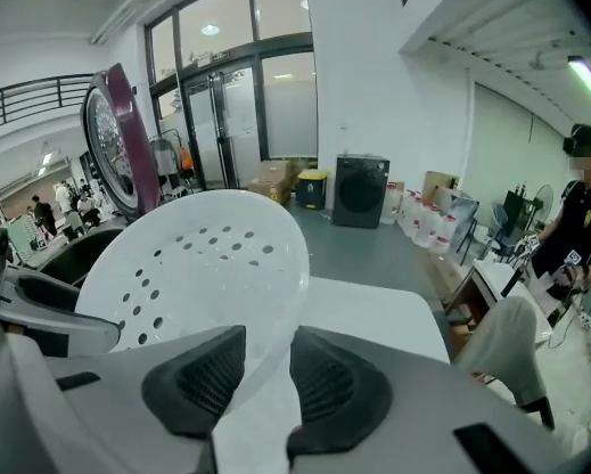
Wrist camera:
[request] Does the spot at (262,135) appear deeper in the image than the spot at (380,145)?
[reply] Yep
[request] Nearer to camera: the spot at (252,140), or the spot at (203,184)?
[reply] The spot at (252,140)
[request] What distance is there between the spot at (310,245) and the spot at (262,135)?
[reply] ~2.13 meters
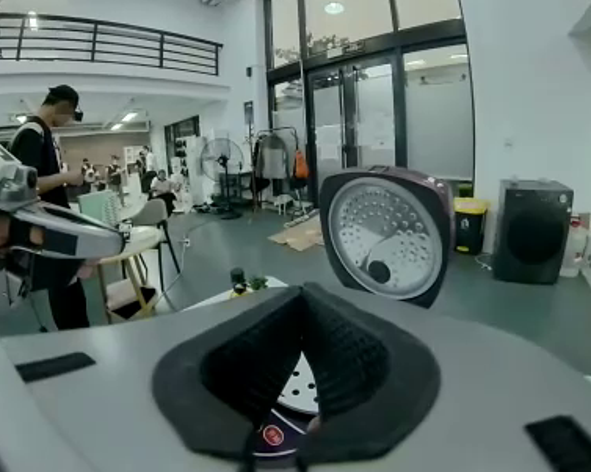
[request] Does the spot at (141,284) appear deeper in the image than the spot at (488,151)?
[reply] Nope
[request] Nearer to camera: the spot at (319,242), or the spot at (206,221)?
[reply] The spot at (319,242)
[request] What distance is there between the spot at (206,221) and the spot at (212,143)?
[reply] ~1.58 meters
